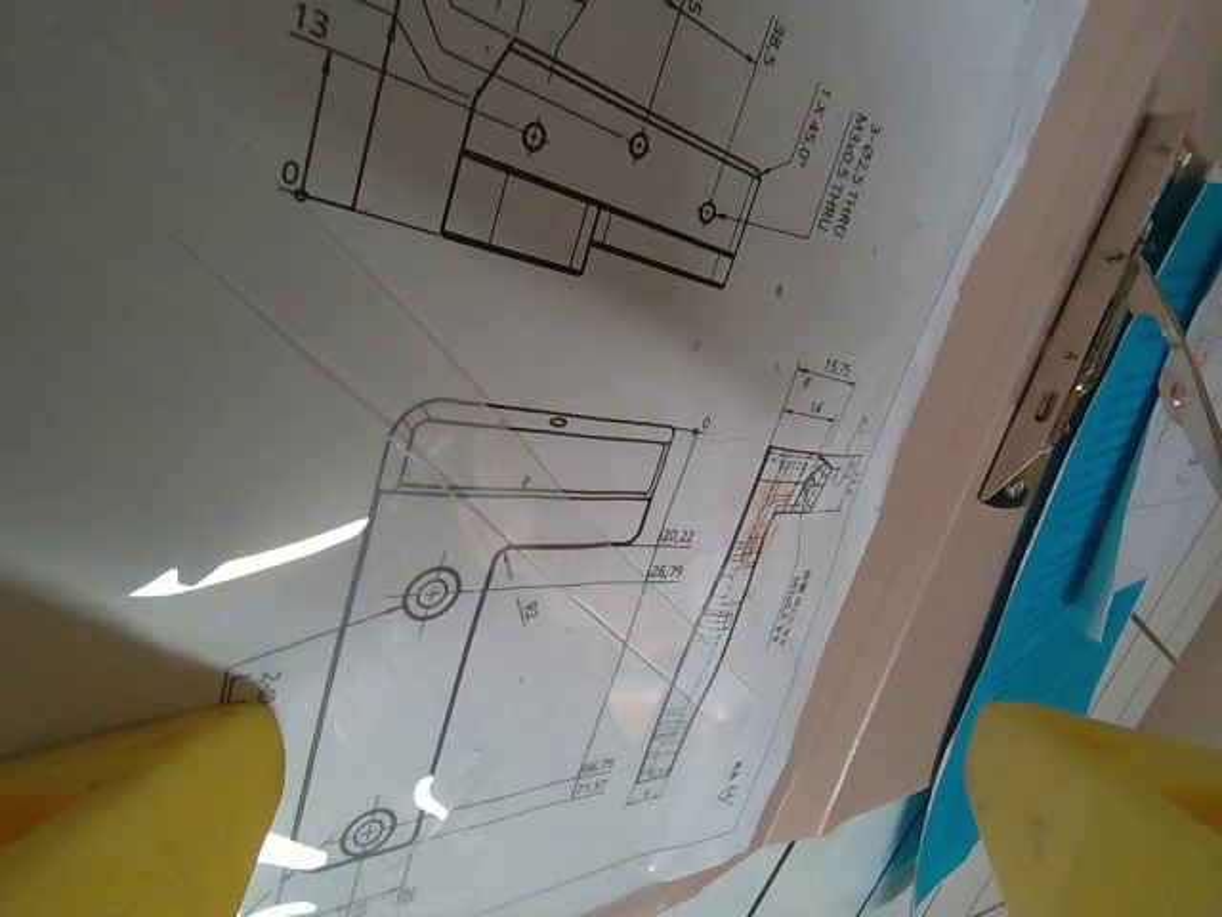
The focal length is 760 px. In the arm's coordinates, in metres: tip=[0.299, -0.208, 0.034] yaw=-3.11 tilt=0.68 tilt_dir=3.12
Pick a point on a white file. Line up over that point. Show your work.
White file: at (573, 383)
Going straight down, the gripper lands at: (513, 635)
Gap right in the image: about 0.012 m
Gap up in the image: about 0.037 m
Image right, in the arm's axes = (cos(yaw), sin(yaw)) = (cos(-3.11), sin(-3.11)) = (-1.000, -0.032)
Image up, in the arm's axes = (-sin(yaw), cos(yaw)) = (0.032, -1.000)
Move = gap right * image right + gap up * image up = 0.012 * (-1.000, -0.032) + 0.037 * (0.032, -1.000) = (-0.011, -0.037) m
Goal = tip + move = (0.299, -0.208) + (-0.011, -0.037) = (0.288, -0.245) m
Length of the move = sqrt((-0.011)^2 + (-0.037)^2) = 0.039 m
Lined up to begin with (within 0.02 m)? 0.039 >= 0.02, so no
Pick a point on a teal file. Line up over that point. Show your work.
Teal file: at (1070, 631)
Going straight down, the gripper lands at: (513, 635)
Gap right in the image: about 0.250 m
Gap up in the image: about -0.130 m
Image right, in the arm's axes = (cos(yaw), sin(yaw)) = (cos(-3.11), sin(-3.11)) = (-1.000, -0.032)
Image up, in the arm's axes = (-sin(yaw), cos(yaw)) = (0.032, -1.000)
Move = gap right * image right + gap up * image up = 0.250 * (-1.000, -0.032) + (-0.130) * (0.032, -1.000) = (-0.254, 0.122) m
Goal = tip + move = (0.299, -0.208) + (-0.254, 0.122) = (0.045, -0.086) m
Length of the move = sqrt((-0.254)^2 + 0.122^2) = 0.282 m
Lined up to begin with (within 0.02 m)? 0.282 >= 0.02, so no
